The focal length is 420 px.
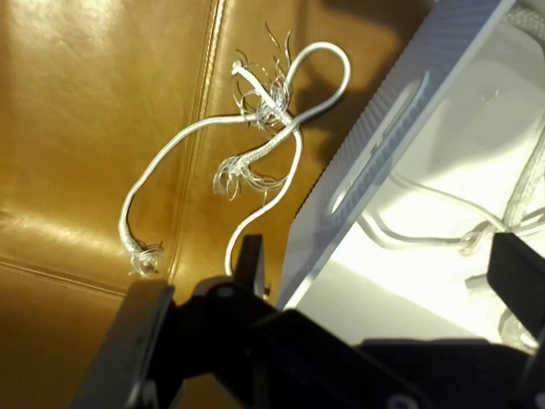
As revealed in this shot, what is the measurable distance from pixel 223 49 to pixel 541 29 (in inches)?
10.41

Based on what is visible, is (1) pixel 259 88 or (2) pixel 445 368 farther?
(1) pixel 259 88

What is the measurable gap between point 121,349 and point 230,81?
33.1 centimetres

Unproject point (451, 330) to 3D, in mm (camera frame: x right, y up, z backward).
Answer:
(191, -135, -430)

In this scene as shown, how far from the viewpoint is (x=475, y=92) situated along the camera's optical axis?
34.4 centimetres

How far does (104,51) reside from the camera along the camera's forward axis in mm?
398

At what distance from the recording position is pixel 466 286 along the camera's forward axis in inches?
16.01

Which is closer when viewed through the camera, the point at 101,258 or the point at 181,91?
the point at 181,91

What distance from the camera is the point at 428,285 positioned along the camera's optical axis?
0.416m

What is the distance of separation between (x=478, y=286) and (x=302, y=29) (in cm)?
29.9

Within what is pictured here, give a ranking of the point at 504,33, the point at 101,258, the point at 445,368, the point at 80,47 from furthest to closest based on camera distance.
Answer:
the point at 101,258 → the point at 80,47 → the point at 504,33 → the point at 445,368

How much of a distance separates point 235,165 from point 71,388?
0.842 ft

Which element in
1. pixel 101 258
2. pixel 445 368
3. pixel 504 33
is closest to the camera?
pixel 445 368

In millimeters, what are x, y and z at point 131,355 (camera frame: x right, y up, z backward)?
(-29, -31, -88)

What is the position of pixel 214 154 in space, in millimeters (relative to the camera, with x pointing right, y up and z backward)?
(-57, 50, -418)

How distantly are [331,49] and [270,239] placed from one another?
0.196m

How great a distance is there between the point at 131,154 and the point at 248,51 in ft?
0.520

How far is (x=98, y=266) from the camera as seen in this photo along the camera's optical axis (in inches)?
18.76

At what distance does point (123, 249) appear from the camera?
1.547 feet

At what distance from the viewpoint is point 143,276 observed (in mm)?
477

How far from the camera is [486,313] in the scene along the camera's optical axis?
0.415 metres

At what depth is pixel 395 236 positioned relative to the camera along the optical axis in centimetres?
40.7
